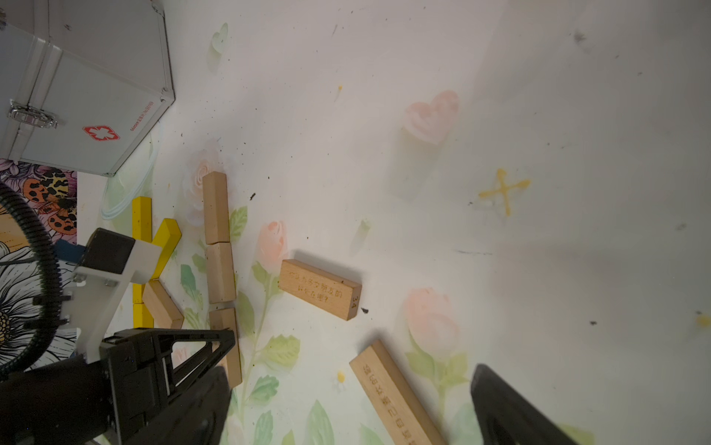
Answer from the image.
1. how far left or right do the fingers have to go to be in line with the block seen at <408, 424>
right by 3.8 centimetres
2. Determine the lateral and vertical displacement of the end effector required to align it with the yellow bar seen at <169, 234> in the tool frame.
left by 24.1 centimetres, then down by 6.1 centimetres
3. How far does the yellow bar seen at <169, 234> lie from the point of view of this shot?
33.0 centimetres
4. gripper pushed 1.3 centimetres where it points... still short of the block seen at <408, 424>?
yes
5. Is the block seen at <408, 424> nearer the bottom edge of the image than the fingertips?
yes
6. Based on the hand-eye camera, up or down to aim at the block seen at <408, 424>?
down
